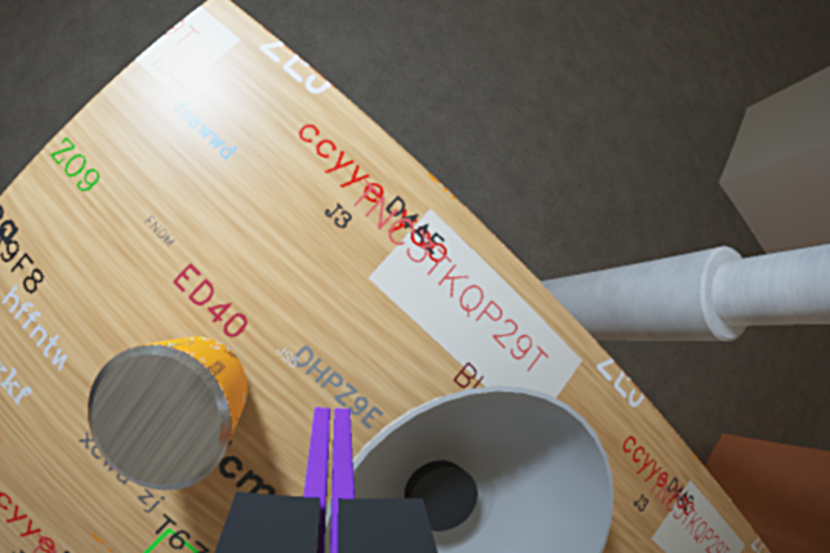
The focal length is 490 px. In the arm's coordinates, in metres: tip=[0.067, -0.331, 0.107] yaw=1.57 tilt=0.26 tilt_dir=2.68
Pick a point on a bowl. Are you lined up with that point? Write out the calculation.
Bowl: at (520, 503)
Where the gripper would land: (299, 360)
Gap right in the picture ≈ 0.164 m
Gap up in the picture ≈ -0.109 m
Picture right, in the arm's axes = (cos(yaw), sin(yaw)) = (cos(1.57), sin(1.57)) = (0.001, 1.000)
Picture up, in the arm's axes = (-sin(yaw), cos(yaw)) = (-1.000, 0.001)
Move = gap right · picture right + gap up · picture up = 0.164 · (0.001, 1.000) + (-0.109) · (-1.000, 0.001) = (0.109, 0.164) m
Goal = tip + move = (0.067, -0.331) + (0.109, 0.164) = (0.176, -0.167) m
Length of the move = √(0.109² + 0.164²) = 0.197 m
Lined up (within 0.02 m)? 0.197 ≥ 0.02, so no
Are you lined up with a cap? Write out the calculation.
Cap: at (443, 493)
Where the gripper would land: (299, 360)
Gap right in the picture ≈ 0.098 m
Gap up in the picture ≈ -0.091 m
Picture right, in the arm's axes = (cos(yaw), sin(yaw)) = (cos(1.57), sin(1.57)) = (0.001, 1.000)
Picture up, in the arm's axes = (-sin(yaw), cos(yaw)) = (-1.000, 0.001)
Move = gap right · picture right + gap up · picture up = 0.098 · (0.001, 1.000) + (-0.091) · (-1.000, 0.001) = (0.091, 0.098) m
Goal = tip + move = (0.067, -0.331) + (0.091, 0.098) = (0.158, -0.233) m
Length of the move = √(0.091² + 0.098²) = 0.134 m
Lined up (within 0.02 m)? 0.134 ≥ 0.02, so no
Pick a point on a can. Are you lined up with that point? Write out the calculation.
Can: at (166, 410)
Where the gripper would land: (299, 360)
Gap right in the picture ≈ -0.061 m
Gap up in the picture ≈ -0.016 m
Picture right, in the arm's axes = (cos(yaw), sin(yaw)) = (cos(1.57), sin(1.57)) = (0.001, 1.000)
Picture up, in the arm's axes = (-sin(yaw), cos(yaw)) = (-1.000, 0.001)
Move = gap right · picture right + gap up · picture up = -0.061 · (0.001, 1.000) + (-0.016) · (-1.000, 0.001) = (0.016, -0.061) m
Goal = tip + move = (0.067, -0.331) + (0.016, -0.061) = (0.083, -0.392) m
Length of the move = √(0.016² + (-0.061)²) = 0.063 m
Lined up (within 0.02 m)? 0.063 ≥ 0.02, so no
